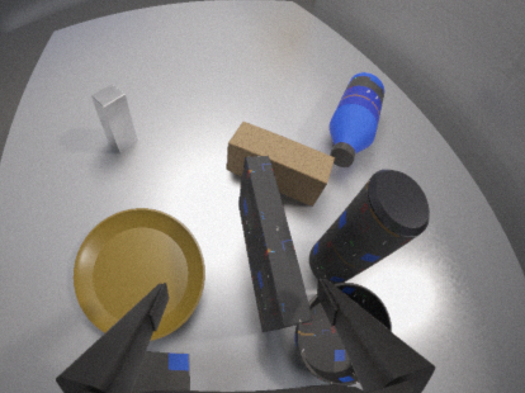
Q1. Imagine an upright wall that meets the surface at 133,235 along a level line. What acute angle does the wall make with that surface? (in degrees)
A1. 89

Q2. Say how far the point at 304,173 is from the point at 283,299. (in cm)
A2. 14

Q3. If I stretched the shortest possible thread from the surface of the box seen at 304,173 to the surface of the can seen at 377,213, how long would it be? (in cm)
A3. 4

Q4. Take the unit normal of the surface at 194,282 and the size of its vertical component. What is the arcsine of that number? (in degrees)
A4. 54

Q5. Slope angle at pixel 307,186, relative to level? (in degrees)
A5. 90

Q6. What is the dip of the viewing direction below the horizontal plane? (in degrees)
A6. 57

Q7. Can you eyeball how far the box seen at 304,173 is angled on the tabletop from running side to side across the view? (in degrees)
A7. 22

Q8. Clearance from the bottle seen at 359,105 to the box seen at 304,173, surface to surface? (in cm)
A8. 2

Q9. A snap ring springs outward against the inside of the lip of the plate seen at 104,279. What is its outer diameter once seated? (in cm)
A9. 13

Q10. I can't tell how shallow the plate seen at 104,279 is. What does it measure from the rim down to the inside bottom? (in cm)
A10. 1

